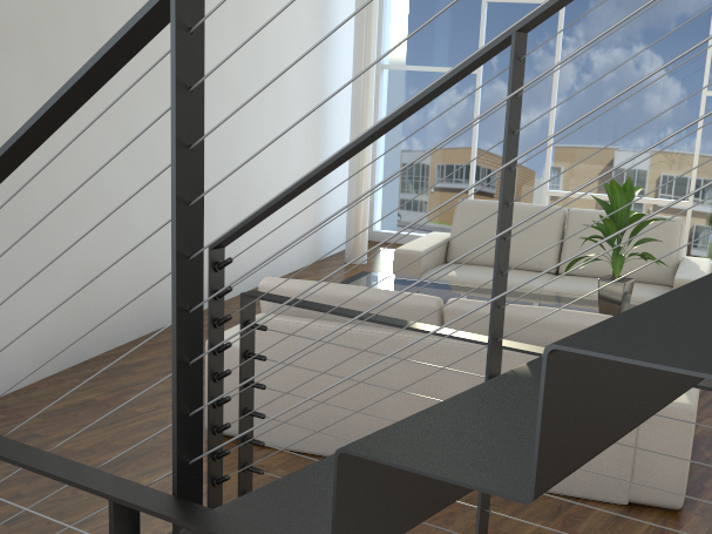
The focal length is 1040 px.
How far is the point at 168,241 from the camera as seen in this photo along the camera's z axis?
503cm

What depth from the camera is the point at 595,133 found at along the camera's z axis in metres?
7.36

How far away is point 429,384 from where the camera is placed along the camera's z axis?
3.25 m

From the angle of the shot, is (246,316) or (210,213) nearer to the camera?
(246,316)

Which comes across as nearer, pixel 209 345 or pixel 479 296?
pixel 209 345

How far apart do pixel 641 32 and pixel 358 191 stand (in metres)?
2.23

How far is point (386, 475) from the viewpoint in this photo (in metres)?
1.27

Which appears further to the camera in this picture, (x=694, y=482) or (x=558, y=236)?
(x=558, y=236)

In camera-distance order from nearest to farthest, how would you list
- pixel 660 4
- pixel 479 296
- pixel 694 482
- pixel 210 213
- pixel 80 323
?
1. pixel 694 482
2. pixel 80 323
3. pixel 479 296
4. pixel 210 213
5. pixel 660 4

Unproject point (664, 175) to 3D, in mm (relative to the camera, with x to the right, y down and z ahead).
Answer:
(2146, -634, 7253)

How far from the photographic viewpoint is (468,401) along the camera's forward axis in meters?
1.35

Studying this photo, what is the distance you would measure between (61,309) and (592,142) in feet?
14.3

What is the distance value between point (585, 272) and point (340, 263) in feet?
6.18

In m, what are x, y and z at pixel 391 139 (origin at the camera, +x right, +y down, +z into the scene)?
(0.26, -0.94, 7.84)

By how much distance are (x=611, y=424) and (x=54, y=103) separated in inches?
31.6

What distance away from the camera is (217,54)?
5348 mm

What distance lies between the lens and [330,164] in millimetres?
2200

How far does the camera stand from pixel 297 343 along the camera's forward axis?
3.38 m

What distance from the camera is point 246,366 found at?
2.58 m

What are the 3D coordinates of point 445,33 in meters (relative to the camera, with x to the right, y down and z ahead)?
(0.64, -1.66, 7.59)

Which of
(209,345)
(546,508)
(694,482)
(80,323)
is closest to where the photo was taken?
(209,345)

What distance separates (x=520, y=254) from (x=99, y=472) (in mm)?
4575

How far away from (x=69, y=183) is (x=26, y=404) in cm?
92
